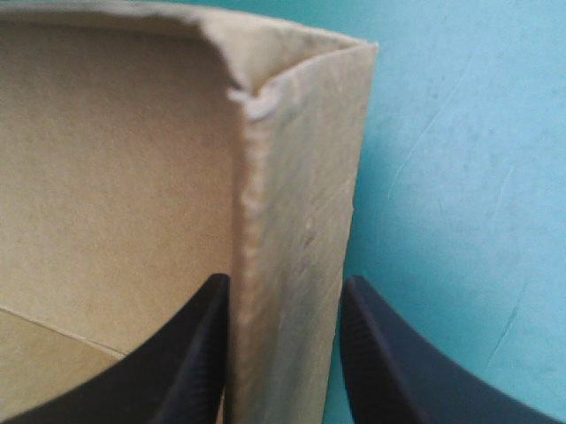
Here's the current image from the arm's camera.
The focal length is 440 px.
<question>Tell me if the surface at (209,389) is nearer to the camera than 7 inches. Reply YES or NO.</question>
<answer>YES</answer>
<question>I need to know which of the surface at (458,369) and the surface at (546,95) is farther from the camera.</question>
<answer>the surface at (546,95)</answer>
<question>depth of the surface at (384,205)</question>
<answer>approximately 8.6 inches</answer>
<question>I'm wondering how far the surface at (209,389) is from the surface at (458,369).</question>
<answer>approximately 1.9 inches</answer>
